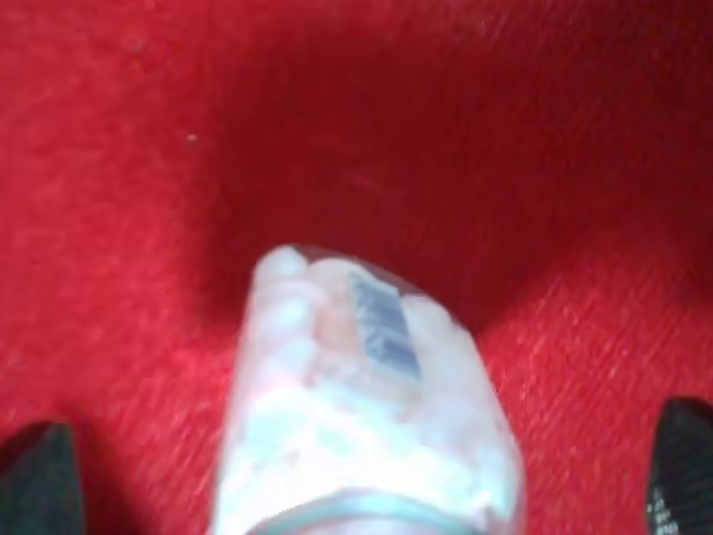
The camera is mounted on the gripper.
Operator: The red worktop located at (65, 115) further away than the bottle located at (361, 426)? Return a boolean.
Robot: true
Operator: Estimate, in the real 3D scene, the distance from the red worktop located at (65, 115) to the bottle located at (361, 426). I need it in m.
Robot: They're about 0.079m apart.
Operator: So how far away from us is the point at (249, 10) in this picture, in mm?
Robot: Looks like 139mm.
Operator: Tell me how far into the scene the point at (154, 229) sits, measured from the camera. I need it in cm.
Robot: Around 15.2cm.
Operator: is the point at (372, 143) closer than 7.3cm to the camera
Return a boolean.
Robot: false
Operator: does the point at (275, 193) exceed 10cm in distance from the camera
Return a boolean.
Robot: true
